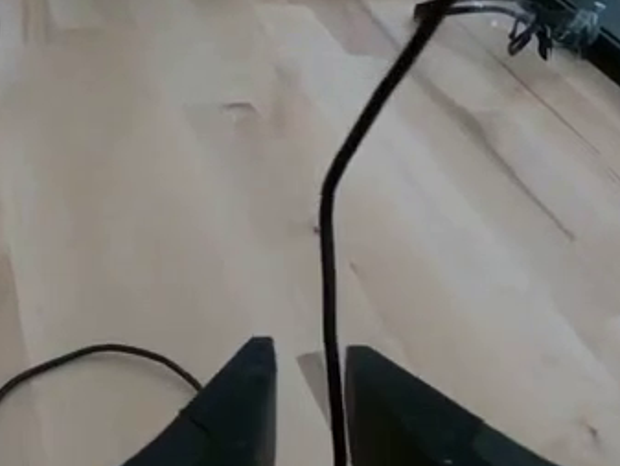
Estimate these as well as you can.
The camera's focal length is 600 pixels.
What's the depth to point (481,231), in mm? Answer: 303mm
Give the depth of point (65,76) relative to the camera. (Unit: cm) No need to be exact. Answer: 29cm
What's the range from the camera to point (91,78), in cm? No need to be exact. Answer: 30cm
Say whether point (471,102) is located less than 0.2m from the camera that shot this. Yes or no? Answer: no
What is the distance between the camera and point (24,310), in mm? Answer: 197mm
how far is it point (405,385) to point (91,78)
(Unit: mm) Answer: 267mm
